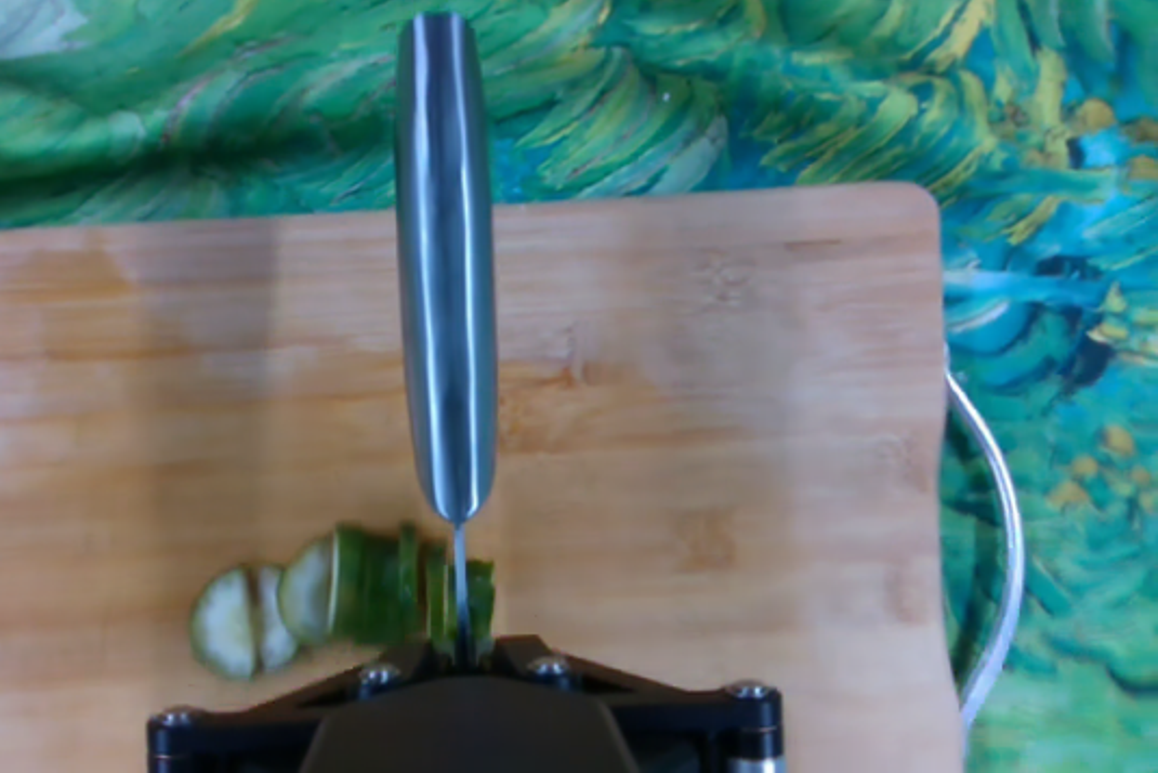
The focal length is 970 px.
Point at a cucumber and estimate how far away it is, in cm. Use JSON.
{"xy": [221, 618], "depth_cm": 29.9}
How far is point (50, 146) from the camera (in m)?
0.292
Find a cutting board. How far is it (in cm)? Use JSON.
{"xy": [141, 412], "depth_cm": 30.3}
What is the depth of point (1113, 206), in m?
0.322
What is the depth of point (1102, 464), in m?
0.328
